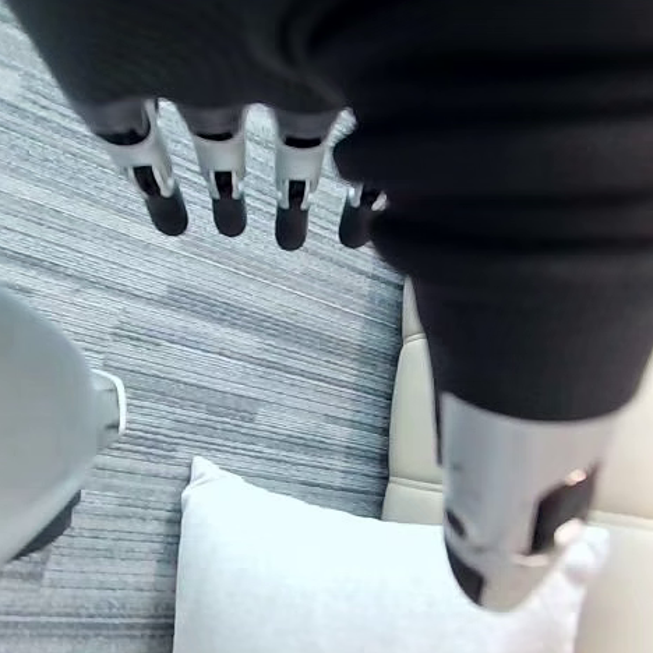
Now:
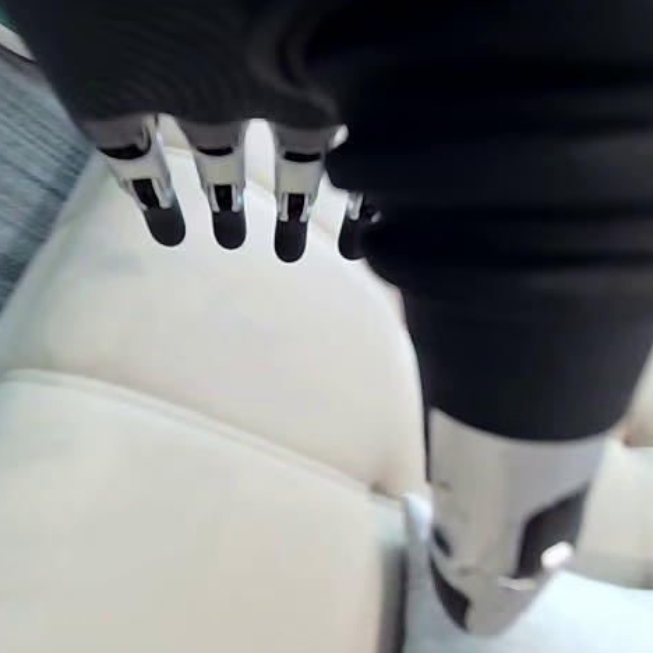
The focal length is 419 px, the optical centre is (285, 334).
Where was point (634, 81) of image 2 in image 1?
on the gripper
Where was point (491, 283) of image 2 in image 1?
on the gripper
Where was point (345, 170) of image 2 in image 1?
on the gripper
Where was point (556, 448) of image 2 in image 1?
on the gripper
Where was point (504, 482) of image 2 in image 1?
on the gripper
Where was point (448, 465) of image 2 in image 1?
on the gripper
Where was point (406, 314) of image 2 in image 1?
on the gripper
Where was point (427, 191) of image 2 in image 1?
on the gripper
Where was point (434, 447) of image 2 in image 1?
on the gripper
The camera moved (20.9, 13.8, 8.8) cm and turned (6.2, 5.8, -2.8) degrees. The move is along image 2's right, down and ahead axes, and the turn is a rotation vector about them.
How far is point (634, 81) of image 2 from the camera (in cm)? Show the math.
Match in image 1: it moves with the camera, so can't triangulate
Depth by eye ≈ 3.8 cm
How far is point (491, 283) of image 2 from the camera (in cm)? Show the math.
Match in image 1: it moves with the camera, so can't triangulate
Depth by eye ≈ 4.7 cm
